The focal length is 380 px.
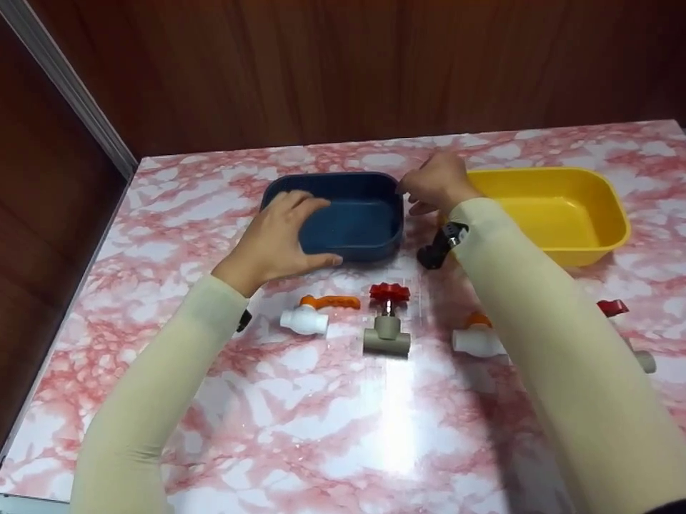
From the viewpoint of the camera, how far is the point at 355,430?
0.507 metres

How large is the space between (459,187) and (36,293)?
2.423ft

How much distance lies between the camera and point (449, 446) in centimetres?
49.3

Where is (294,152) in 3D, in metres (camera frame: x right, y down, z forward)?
(-0.106, -0.229, 0.818)

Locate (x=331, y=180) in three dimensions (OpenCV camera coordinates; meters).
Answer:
(-0.023, -0.142, 0.700)

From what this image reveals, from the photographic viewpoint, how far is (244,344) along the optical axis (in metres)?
0.582

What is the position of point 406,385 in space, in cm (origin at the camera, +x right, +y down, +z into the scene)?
(8.7, 17.9, 53.9)

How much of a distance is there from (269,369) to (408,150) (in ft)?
1.696

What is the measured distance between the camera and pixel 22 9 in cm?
57.4

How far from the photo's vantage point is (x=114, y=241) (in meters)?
0.723

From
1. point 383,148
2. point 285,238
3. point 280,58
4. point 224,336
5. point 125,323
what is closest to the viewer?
point 224,336

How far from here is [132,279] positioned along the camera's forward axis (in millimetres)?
667

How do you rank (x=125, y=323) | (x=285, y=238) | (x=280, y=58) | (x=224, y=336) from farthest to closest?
(x=280, y=58) → (x=125, y=323) → (x=285, y=238) → (x=224, y=336)

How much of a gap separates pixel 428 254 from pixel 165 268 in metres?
0.476

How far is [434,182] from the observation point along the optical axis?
0.512 m

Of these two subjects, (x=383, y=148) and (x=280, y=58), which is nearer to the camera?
(x=280, y=58)

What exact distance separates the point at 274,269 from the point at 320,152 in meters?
0.429

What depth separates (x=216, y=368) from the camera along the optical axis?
565 millimetres

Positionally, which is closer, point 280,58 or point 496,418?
point 496,418

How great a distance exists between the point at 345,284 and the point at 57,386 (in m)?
0.501

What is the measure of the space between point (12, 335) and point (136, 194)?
1.180 ft

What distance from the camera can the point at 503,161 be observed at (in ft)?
2.481
